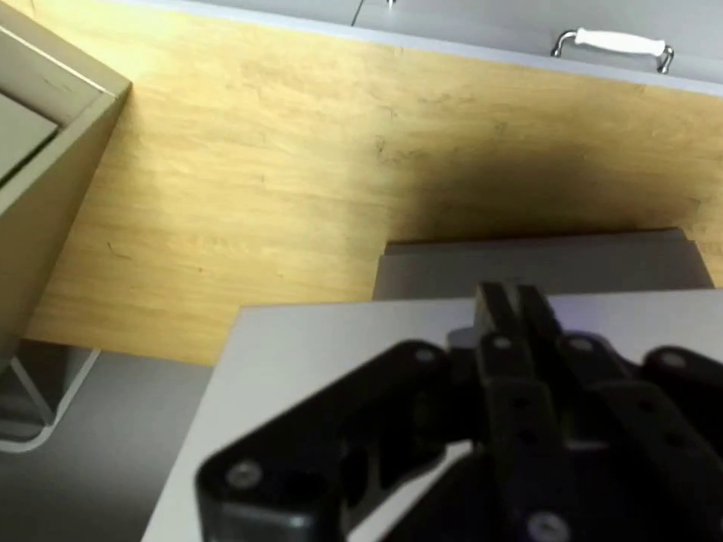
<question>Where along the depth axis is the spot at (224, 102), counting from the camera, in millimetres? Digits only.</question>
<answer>591</answer>
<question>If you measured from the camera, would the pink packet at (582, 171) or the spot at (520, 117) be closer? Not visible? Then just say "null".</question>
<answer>null</answer>
